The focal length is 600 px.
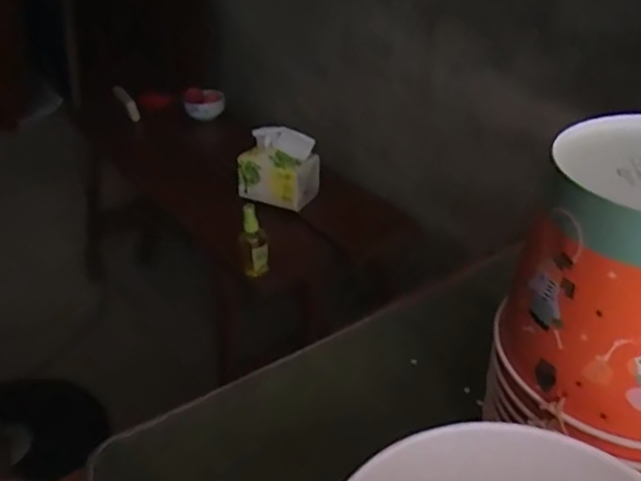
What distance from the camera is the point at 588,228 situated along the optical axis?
1.011ft

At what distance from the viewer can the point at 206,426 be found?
49.2cm

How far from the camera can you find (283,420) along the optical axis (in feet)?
1.767

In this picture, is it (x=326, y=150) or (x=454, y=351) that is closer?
(x=454, y=351)

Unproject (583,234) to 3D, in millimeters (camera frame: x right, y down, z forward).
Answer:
(137, -3, 310)

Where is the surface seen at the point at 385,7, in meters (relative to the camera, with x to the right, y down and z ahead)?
(0.138, -0.498, 1.276)

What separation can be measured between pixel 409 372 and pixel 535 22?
0.661 meters

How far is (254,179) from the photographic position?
1.142m

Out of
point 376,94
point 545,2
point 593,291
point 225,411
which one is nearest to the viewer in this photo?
point 593,291

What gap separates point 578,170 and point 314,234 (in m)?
0.719

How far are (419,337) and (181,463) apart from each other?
246mm

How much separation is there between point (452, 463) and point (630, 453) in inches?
4.85

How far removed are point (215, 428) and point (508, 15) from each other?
823mm

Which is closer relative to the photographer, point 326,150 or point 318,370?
point 318,370

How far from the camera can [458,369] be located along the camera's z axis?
0.601 m

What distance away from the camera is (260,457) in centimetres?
53.1

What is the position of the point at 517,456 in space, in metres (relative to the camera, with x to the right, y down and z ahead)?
(0.094, 0.103, 0.285)

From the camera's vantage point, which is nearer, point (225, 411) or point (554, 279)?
point (554, 279)

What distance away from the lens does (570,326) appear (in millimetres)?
330

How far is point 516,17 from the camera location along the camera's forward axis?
975 millimetres

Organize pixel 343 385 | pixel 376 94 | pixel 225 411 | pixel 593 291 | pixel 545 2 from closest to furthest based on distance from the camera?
pixel 593 291, pixel 225 411, pixel 343 385, pixel 545 2, pixel 376 94

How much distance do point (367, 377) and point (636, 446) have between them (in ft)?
0.891

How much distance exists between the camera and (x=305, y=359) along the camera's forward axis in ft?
1.745
